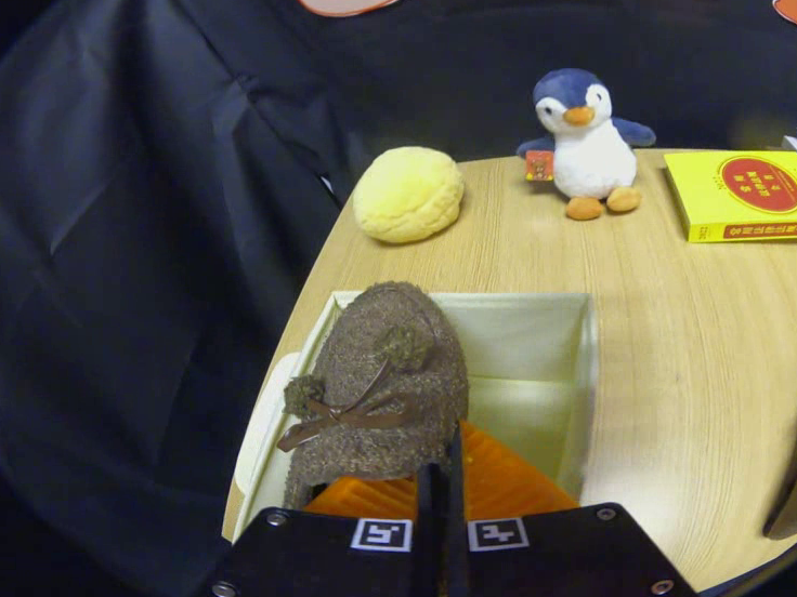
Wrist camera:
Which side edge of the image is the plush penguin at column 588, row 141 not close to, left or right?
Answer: Left
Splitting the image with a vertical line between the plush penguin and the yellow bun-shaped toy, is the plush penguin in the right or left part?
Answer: Right
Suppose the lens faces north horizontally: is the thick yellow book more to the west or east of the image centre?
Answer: East
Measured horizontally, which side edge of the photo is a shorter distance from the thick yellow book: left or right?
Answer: Right
